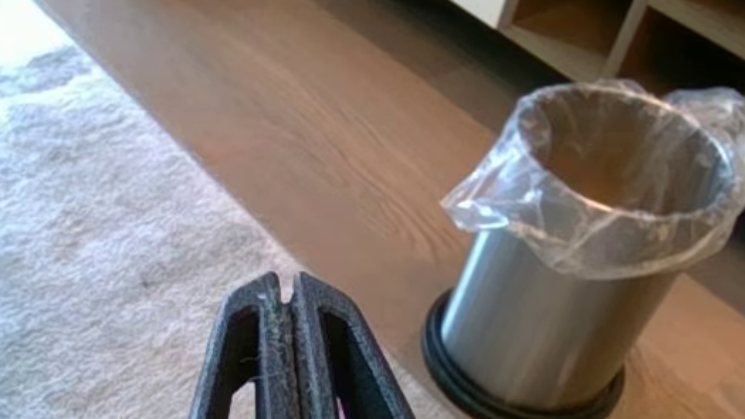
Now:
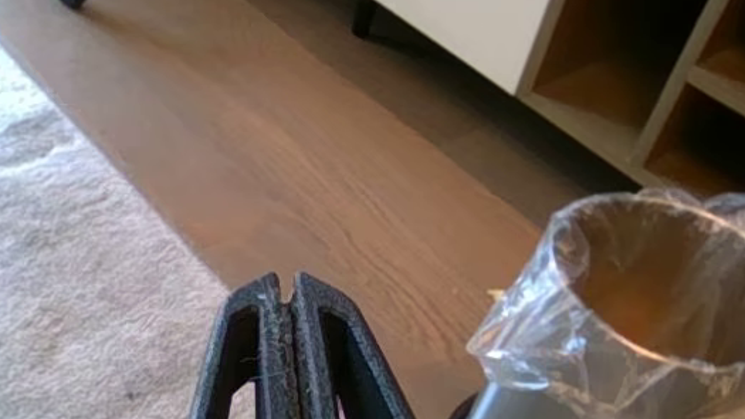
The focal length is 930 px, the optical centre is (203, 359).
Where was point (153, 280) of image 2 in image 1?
[165, 189]
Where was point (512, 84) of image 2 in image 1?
[494, 17]
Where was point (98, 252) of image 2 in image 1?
[115, 165]
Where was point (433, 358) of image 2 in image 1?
[419, 257]
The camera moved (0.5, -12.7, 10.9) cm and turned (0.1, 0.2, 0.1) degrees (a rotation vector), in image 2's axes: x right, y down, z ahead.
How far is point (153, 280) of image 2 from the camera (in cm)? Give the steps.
In image 1: (165, 189)
Lens distortion: small
Without the rotation = (165, 189) rotated by (-0.1, -0.2, -0.1) degrees = (161, 191)
Disparity in y = 191 − 280 = -89 px
Pixels from centre = 191 − 359 = -168 px
Depth = (focal length × move down − pixels from centre × move ahead) ÷ disparity = (930 × (-12.7) − (-168) × 10.9) ÷ (-89) = (-11811 − (-1831.2)) ÷ (-89) = -9979.8 ÷ (-89) = 112.1 cm
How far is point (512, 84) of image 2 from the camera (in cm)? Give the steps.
In image 1: (494, 17)
Lens distortion: small
Without the rotation = (494, 17) rotated by (-0.1, -0.2, -0.1) degrees = (490, 19)
Disparity in y = 19 − 84 = -65 px
Pixels from centre = 19 − 359 = -340 px
Depth = (focal length × move down − pixels from centre × move ahead) ÷ disparity = (930 × (-12.7) − (-340) × 10.9) ÷ (-65) = (-11811 − (-3706)) ÷ (-65) = -8105 ÷ (-65) = 124.7 cm
